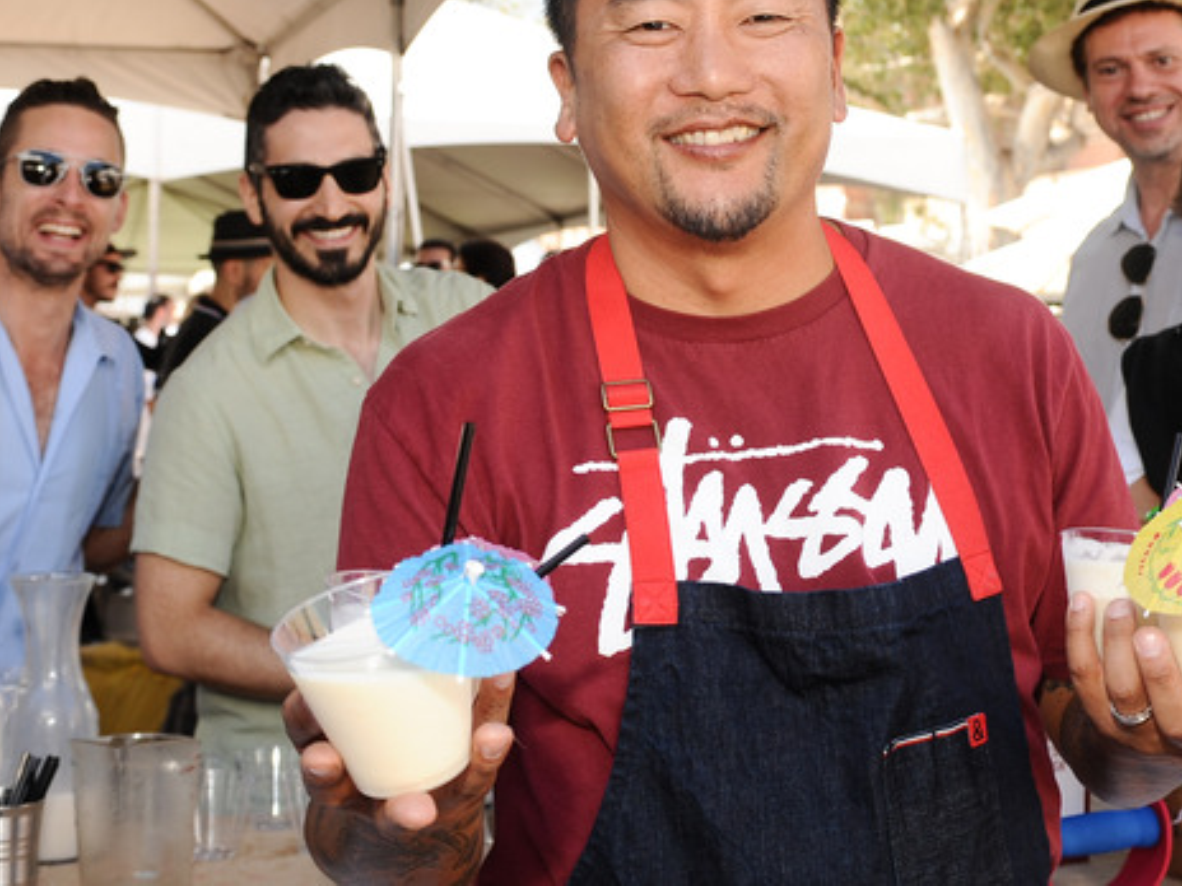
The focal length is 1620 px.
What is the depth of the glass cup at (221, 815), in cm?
238.1
